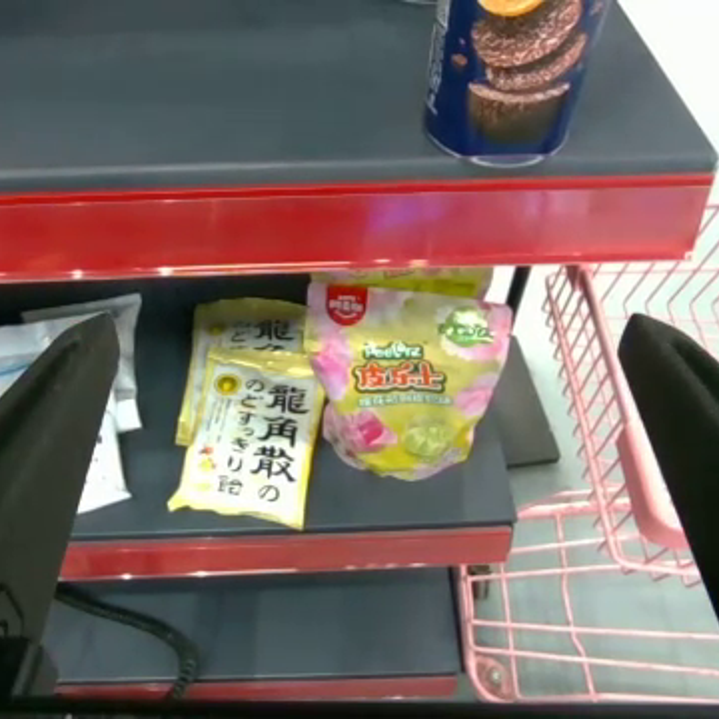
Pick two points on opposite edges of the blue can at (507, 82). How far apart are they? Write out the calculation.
Actual span ≈ 6.1 cm
Opposite edges: (430, 82), (582, 82)
Span in the image = 582 - 430 = 152 px
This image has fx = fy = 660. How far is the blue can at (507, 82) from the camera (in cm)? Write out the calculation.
Depth = focal length · actual span / span in the image = 660 · 6.1 / 152 = 26.5 cm
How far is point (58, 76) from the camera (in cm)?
34.8
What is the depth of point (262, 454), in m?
0.65
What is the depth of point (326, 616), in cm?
96.1
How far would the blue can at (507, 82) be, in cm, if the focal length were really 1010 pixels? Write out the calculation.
Depth = focal length · actual span / span in the image = 1010 · 6.1 / 152 = 40.5 cm
